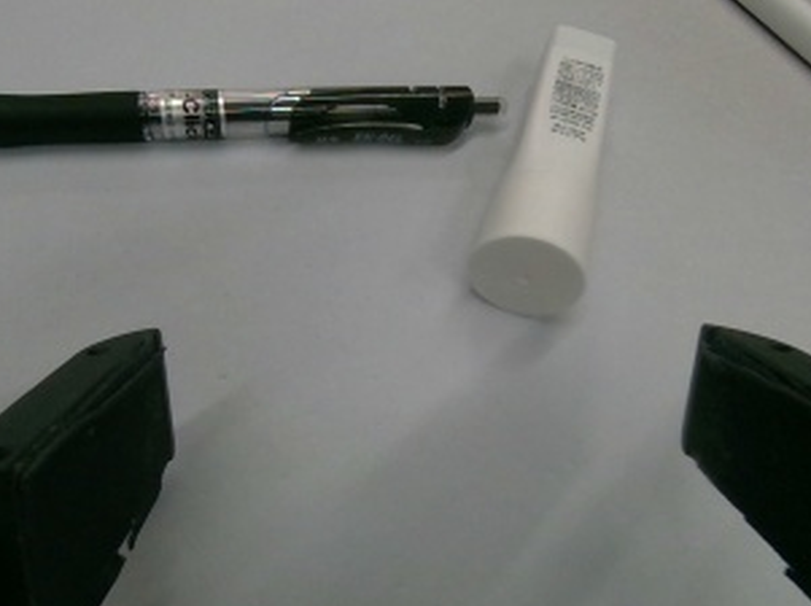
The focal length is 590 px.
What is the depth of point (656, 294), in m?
0.144
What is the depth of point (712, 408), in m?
0.085
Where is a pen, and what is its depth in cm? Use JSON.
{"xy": [335, 114], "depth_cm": 15.1}
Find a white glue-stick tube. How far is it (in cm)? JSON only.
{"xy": [532, 249], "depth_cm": 11.9}
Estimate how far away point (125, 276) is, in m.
0.129
